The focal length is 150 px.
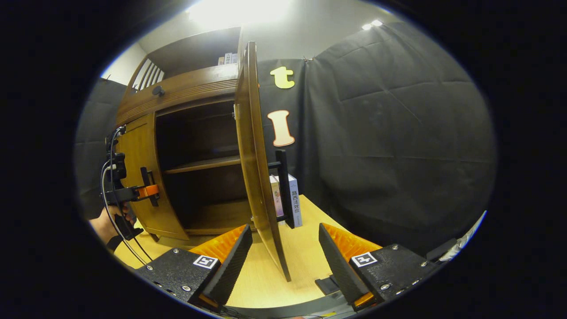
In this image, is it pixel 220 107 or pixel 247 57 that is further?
pixel 220 107

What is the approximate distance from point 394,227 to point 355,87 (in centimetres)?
87.9

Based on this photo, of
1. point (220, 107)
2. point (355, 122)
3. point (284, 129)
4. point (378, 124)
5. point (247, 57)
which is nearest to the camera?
point (247, 57)

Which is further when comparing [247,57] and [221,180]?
[221,180]

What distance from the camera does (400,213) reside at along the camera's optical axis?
448 millimetres

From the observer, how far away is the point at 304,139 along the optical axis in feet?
3.881

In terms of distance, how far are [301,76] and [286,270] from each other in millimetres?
1502

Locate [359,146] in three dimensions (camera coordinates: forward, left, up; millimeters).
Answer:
(690, -410, 102)

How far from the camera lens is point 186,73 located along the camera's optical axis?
302 millimetres

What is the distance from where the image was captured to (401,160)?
1.512 ft

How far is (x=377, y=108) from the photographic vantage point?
1.786 ft

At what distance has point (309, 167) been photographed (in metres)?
1.172

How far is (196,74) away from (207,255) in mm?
534

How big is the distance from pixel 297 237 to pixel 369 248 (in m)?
0.518

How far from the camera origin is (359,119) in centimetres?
67.2

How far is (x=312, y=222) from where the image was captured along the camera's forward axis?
60.5cm

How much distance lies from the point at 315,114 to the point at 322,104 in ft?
0.378

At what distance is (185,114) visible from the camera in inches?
16.41

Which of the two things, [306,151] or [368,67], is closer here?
[368,67]

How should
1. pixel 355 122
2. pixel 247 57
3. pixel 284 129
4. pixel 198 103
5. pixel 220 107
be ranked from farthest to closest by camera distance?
1. pixel 284 129
2. pixel 355 122
3. pixel 220 107
4. pixel 198 103
5. pixel 247 57

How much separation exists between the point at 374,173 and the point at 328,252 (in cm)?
65.6

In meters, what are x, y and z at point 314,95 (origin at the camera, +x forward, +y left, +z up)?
(1.022, -0.244, 0.624)

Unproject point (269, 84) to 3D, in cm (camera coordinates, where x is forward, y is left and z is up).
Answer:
(109.8, 12.9, 80.4)
